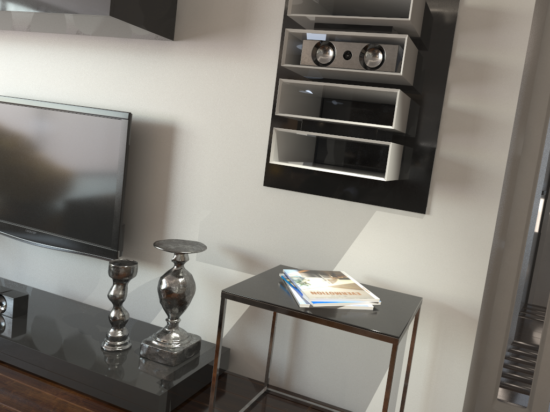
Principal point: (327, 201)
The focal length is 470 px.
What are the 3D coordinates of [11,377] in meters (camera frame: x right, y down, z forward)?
(-1.26, 0.70, 1.88)

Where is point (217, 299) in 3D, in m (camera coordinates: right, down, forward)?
(-0.50, 0.45, 2.17)

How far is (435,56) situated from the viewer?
176cm

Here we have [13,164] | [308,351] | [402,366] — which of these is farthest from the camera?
[13,164]

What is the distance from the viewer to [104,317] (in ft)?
7.55

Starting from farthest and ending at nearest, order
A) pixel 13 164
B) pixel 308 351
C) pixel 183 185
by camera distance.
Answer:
1. pixel 13 164
2. pixel 183 185
3. pixel 308 351

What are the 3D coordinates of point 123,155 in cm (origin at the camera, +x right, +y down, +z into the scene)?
(-91, -21, 212)

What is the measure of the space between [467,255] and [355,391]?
74 cm

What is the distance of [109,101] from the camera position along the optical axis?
231 cm

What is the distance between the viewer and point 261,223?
2062 mm

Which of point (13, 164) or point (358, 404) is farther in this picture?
point (13, 164)

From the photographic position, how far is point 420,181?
181 cm

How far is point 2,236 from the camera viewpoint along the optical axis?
2621 mm

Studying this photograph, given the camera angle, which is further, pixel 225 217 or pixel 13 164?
pixel 13 164

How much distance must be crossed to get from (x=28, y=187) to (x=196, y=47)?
1113 mm

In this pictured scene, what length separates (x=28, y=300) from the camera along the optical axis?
238 centimetres

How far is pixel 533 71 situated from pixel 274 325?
1.46 metres

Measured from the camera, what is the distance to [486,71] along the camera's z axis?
1.71m

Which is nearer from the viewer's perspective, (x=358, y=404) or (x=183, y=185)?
(x=358, y=404)

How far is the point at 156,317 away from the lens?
2291 millimetres

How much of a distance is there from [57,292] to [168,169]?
0.98 metres

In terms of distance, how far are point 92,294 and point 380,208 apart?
5.20 ft

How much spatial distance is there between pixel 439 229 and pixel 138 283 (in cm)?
147
